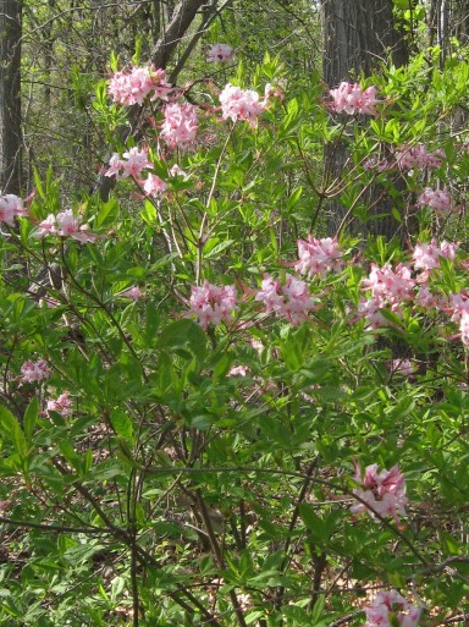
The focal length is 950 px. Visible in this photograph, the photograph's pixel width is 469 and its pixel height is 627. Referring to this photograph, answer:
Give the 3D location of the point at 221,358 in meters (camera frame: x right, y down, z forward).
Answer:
(-0.02, 0.09, 1.82)

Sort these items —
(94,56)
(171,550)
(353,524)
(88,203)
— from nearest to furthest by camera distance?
(353,524) → (88,203) → (171,550) → (94,56)

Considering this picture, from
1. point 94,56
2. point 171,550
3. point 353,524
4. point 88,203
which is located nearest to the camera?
point 353,524

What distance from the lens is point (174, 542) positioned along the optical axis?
2.85 m

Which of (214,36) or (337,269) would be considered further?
(214,36)

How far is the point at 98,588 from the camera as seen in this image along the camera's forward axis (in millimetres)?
2439

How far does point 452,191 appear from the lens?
14.3 feet

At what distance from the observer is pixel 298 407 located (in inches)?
76.7

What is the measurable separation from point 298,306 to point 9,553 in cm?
179

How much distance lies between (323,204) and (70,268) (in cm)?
134

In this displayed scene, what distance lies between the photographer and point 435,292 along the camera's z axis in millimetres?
2367

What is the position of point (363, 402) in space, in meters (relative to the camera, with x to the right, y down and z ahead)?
(0.28, 0.19, 2.05)

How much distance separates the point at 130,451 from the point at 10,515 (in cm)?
55

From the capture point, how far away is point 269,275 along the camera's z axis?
2.30 metres

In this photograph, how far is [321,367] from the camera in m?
1.78

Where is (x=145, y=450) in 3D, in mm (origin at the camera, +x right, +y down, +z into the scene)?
(-201, 310, 2174)

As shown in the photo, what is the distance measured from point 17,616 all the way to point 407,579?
37.2 inches

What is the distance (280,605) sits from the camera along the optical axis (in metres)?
2.23

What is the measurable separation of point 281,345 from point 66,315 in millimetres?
745

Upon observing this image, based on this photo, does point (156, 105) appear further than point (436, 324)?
Yes

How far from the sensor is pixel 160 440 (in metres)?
2.11

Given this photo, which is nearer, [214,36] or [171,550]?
[171,550]

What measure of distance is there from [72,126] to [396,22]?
3434 millimetres
